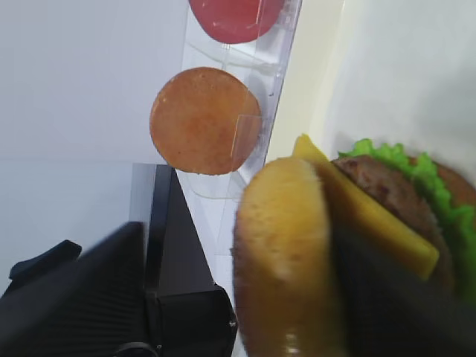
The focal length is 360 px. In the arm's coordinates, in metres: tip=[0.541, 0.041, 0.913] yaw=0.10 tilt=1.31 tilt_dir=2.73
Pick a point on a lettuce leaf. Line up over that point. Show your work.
Lettuce leaf: pixel (455, 219)
Spot straight below the gripper: (238, 241)
Offset right in the image: about 0.023 m
Offset up in the image: about 0.008 m
Image right, in the arm's axes = (cos(yaw), sin(yaw)) = (cos(0.10), sin(0.10)) = (0.995, 0.100)
Image up, in the arm's axes = (-sin(yaw), cos(yaw)) = (-0.100, 0.995)
Move = offset right * image right + offset up * image up = 0.023 * (0.995, 0.100) + 0.008 * (-0.100, 0.995) = (0.022, 0.010) m
Goal = tip + move = (0.541, 0.041) + (0.022, 0.010) = (0.563, 0.051) m
Distance to move = sqrt(0.022^2 + 0.010^2) = 0.024 m
Lined up already (within 0.02 m)? 0.024 >= 0.02, so no
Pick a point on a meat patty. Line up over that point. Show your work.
Meat patty: pixel (385, 184)
Spot straight below the gripper: (238, 241)
Offset right in the image: about 0.010 m
Offset up in the image: about 0.020 m
Image right, in the arm's axes = (cos(yaw), sin(yaw)) = (cos(0.10), sin(0.10)) = (0.995, 0.100)
Image up, in the arm's axes = (-sin(yaw), cos(yaw)) = (-0.100, 0.995)
Move = offset right * image right + offset up * image up = 0.010 * (0.995, 0.100) + 0.020 * (-0.100, 0.995) = (0.008, 0.021) m
Goal = tip + move = (0.541, 0.041) + (0.008, 0.021) = (0.549, 0.062) m
Distance to move = sqrt(0.008^2 + 0.021^2) = 0.022 m
Lined up already (within 0.02 m)? 0.022 >= 0.02, so no
